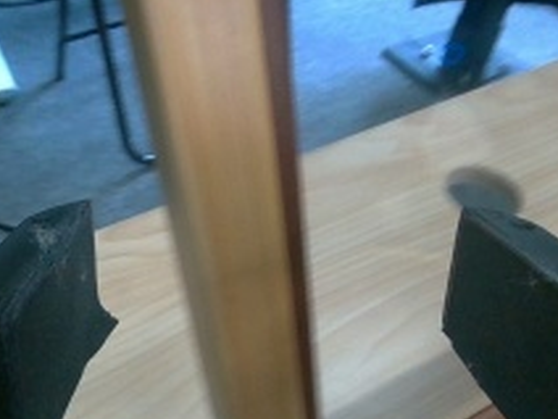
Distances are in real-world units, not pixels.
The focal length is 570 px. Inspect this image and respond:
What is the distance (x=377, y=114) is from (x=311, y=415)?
1.30 meters

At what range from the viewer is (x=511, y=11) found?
1615mm

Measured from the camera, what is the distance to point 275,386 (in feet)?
0.40

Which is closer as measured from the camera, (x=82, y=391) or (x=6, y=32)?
(x=82, y=391)

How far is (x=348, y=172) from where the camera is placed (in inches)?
15.32

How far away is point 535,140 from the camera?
0.43m

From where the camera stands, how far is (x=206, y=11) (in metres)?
0.08

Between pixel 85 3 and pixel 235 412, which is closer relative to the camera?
pixel 235 412

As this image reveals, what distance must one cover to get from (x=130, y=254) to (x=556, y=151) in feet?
1.00

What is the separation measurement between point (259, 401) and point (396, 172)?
11.54 inches

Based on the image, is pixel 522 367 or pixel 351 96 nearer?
pixel 522 367

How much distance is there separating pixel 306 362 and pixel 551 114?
0.40 m

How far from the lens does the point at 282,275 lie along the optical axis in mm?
110

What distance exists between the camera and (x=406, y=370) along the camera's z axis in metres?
0.29

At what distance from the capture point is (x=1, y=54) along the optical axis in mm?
1424

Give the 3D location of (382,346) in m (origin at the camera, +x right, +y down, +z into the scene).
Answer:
(0.053, 0.072, 0.303)

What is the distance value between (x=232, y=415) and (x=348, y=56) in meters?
1.50

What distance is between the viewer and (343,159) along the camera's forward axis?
0.40 metres

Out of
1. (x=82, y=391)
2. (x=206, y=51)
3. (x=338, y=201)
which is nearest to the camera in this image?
(x=206, y=51)

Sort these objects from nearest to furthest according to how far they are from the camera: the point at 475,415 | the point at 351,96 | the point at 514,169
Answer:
the point at 475,415
the point at 514,169
the point at 351,96

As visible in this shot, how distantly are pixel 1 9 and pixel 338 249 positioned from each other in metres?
1.59

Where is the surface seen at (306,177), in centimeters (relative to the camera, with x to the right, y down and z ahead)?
(1.7, -2.1, 38.2)

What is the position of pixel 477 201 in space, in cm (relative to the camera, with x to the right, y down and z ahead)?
(12.7, -0.5, 38.3)
